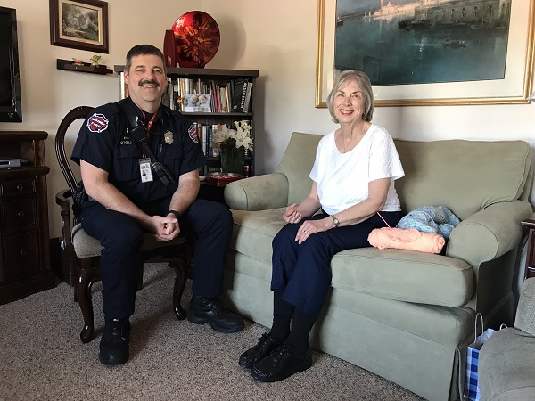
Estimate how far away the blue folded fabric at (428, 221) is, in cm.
183.6
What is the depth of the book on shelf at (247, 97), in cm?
313.3
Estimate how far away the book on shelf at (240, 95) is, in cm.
314.6
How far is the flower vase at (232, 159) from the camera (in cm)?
302.0
